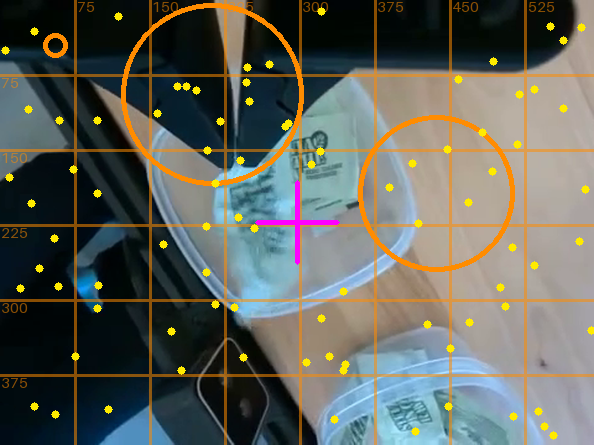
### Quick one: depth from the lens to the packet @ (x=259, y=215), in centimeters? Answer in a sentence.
The packet @ (x=259, y=215) is at a depth of 18.2 cm.

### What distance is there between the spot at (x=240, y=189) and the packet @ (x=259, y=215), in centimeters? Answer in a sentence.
Taking depth into account, the spot at (x=240, y=189) and the packet @ (x=259, y=215) are 1.5 cm apart.

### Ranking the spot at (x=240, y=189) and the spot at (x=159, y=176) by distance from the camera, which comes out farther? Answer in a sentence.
Of the spot at (x=240, y=189) and the spot at (x=159, y=176), the one with the larger depth is the spot at (x=240, y=189).

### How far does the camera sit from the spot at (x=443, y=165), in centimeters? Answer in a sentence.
The distance between the lens and the spot at (x=443, y=165) is 18.7 cm.

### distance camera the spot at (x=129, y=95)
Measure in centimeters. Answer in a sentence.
The spot at (x=129, y=95) has a depth from the camera of 6.5 cm.

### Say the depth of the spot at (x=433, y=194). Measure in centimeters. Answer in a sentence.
The camera sees the spot at (x=433, y=194) at a depth of 19.0 cm.

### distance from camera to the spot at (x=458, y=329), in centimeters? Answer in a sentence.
By my estimate, the spot at (x=458, y=329) is 20.5 cm from the camera.

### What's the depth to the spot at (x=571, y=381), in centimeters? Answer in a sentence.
Along the camera's viewing axis, the spot at (x=571, y=381) is 20.5 cm out.

